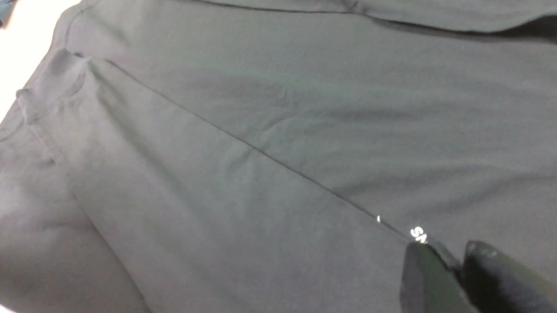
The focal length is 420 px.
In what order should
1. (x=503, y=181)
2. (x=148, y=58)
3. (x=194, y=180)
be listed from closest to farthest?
(x=503, y=181) < (x=194, y=180) < (x=148, y=58)

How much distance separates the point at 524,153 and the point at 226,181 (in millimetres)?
259

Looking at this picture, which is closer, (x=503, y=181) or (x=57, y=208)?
(x=503, y=181)

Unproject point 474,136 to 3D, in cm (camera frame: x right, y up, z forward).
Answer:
(16.9, 1.7, 35.5)

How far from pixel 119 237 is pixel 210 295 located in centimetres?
10.9

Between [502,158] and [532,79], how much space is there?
83 millimetres

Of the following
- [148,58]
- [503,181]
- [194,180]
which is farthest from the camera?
[148,58]

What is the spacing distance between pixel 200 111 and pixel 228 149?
60 millimetres

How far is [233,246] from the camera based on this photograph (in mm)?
366

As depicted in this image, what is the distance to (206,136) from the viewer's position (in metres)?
0.424

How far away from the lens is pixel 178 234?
38.3 centimetres

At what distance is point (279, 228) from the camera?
14.29 inches

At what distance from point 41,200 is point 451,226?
1.302ft

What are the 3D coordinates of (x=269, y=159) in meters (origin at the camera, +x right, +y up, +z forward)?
(-0.008, -0.002, 0.395)

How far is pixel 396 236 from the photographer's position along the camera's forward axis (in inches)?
13.20

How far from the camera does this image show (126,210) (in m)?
0.408

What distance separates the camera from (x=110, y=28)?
537 millimetres

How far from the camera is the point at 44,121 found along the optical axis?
19.25 inches

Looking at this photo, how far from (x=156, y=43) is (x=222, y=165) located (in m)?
0.195

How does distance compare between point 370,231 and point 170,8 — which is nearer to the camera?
point 370,231

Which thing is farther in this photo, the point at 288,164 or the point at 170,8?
the point at 170,8

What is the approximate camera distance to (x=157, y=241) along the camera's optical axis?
0.386 m

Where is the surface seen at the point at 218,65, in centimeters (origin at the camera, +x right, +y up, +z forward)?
(-6.6, 10.0, 46.2)
